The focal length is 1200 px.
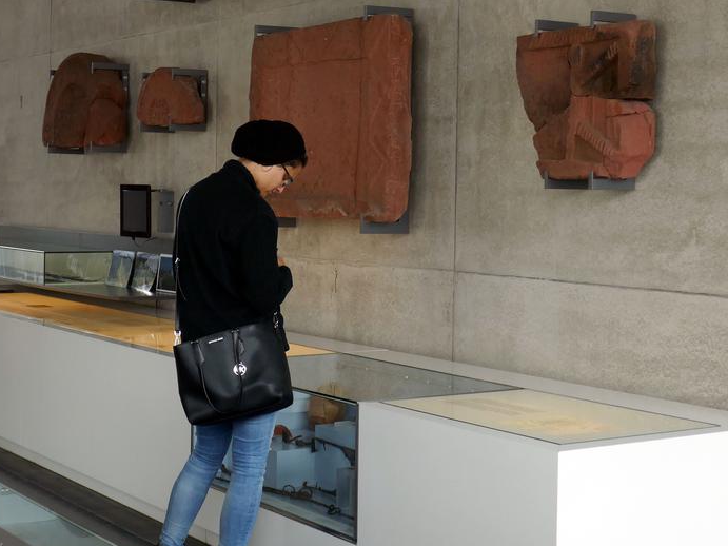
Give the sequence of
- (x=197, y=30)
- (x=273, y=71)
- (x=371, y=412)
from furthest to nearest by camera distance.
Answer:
(x=197, y=30) → (x=273, y=71) → (x=371, y=412)

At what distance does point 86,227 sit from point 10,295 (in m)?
0.73

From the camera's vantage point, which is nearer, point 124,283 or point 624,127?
point 624,127

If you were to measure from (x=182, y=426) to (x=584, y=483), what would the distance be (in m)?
2.26

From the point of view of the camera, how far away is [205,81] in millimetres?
6864

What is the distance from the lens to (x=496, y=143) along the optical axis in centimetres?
493

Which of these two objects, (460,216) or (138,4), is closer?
(460,216)

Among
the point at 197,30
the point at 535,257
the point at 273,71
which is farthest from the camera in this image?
the point at 197,30

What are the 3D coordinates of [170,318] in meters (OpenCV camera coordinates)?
(-1.06, 0.25, 6.58)

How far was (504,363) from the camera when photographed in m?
4.92

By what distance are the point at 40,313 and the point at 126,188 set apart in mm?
954

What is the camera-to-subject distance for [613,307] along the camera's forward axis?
14.4 ft

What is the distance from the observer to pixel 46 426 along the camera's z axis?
6317mm

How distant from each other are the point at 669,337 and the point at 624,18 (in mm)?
1147

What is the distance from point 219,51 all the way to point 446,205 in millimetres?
2187

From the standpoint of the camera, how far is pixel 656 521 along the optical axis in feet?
11.3

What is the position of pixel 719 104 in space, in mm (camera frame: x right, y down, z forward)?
(1182, -559, 3981)

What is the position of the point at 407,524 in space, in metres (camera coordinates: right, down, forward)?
(0.14, 0.80, 3.83)

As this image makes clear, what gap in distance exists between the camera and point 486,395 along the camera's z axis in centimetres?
418

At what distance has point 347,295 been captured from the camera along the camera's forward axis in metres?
5.84

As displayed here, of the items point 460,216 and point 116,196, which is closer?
point 460,216

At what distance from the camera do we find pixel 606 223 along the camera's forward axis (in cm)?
441

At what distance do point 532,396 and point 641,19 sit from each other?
4.57 feet
